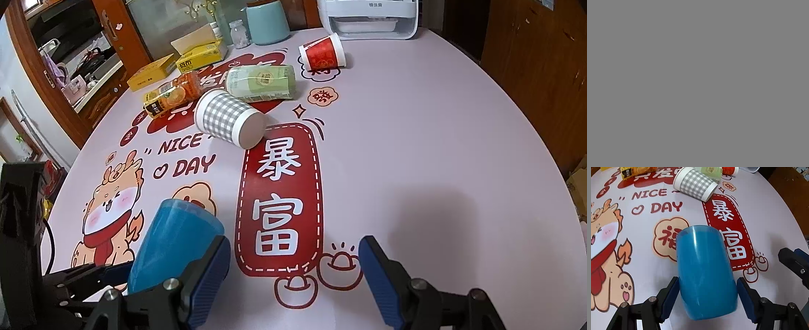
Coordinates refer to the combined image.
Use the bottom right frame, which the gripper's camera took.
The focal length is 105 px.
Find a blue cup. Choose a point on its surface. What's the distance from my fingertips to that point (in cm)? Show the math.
Where the fingertips would meet: at (706, 279), depth ≈ 13.1 cm
Blue cup: at (706, 271), depth ≈ 9.9 cm
Forward = object depth − fingertip depth = 9.9 − 13.1 = -3.2 cm
Right of the fingertips ≈ -0.1 cm
Down from the fingertips ≈ -1.6 cm
Straight-line distance = √(forward² + right² + down²) = √((-3.2)² + (-0.1)² + (-1.6)²) = 3.6 cm
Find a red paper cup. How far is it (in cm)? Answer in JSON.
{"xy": [728, 167], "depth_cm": 29.5}
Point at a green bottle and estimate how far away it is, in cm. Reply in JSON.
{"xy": [706, 169], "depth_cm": 22.7}
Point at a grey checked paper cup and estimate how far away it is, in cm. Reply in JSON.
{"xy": [695, 183], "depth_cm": 18.3}
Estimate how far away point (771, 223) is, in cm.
29.4
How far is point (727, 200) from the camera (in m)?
0.263
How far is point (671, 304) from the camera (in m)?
0.085
